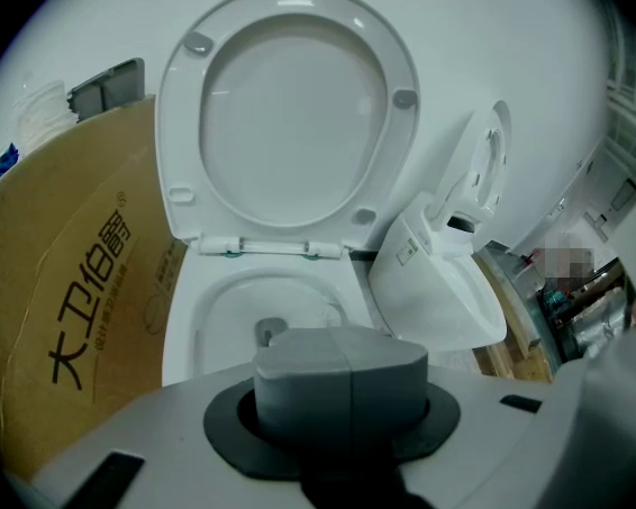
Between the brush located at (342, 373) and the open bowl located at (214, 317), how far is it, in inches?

13.2 inches.

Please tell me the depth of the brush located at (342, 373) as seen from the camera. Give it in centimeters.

5.0 centimeters.

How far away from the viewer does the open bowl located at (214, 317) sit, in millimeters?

295 millimeters.

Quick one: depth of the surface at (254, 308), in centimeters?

38.5 centimeters.

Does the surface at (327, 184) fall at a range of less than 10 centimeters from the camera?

No.

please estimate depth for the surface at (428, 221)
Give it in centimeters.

52.7 centimeters.

